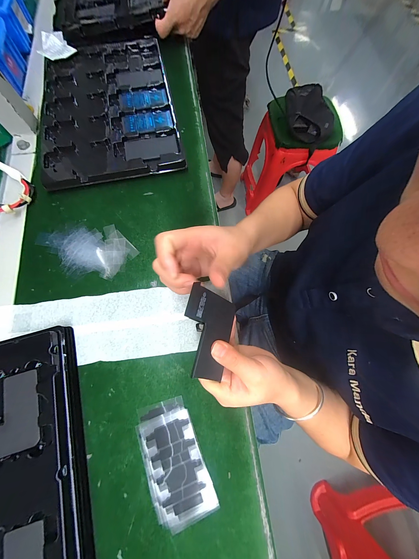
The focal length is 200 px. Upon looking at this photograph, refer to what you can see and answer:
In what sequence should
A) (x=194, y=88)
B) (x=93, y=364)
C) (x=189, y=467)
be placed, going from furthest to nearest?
(x=194, y=88) > (x=93, y=364) > (x=189, y=467)

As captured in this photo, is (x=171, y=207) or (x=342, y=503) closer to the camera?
(x=171, y=207)

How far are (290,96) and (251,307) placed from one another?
836 millimetres

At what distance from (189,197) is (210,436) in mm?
334

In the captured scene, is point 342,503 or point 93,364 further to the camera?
point 342,503

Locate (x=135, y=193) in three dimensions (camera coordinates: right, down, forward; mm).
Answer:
(-123, -143, 325)

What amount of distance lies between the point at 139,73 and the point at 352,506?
1391 mm

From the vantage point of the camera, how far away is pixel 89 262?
0.289 meters

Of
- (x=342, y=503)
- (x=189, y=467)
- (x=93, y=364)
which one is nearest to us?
(x=189, y=467)

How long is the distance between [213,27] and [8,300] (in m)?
0.671

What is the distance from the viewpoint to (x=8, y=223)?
30.2 cm

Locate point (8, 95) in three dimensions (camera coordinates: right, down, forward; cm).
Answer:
(-30.7, -28.1, 30.0)

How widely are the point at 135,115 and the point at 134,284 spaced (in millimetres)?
308

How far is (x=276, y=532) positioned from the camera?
3.213 feet

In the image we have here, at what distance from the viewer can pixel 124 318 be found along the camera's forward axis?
26.9 cm

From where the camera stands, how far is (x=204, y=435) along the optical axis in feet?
0.752

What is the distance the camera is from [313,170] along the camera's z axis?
0.996ft

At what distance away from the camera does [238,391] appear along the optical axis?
0.184m

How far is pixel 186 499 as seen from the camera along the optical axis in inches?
8.38

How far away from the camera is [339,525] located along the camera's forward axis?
2.248 ft

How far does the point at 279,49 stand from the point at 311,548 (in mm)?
2978

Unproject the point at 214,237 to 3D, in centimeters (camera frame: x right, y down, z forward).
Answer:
(0.5, -4.2, 19.7)

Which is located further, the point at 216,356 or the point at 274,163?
the point at 274,163
